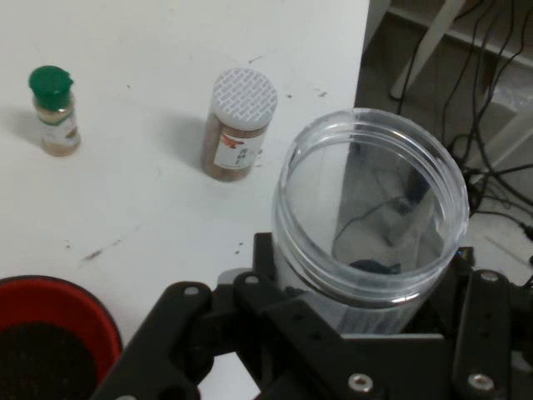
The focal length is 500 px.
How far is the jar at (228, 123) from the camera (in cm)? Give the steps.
Physical span ≈ 5.8 cm
Opposite edges: (208, 119), (265, 131)
Span in pixels = √((265 − 208)² + (131 − 119)²) = 58 px
Depth = focal length × physical span ÷ span in pixels = 500 × 5.8 ÷ 58 = 50.0 cm
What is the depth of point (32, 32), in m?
0.605
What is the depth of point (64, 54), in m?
0.600
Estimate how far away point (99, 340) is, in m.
0.426
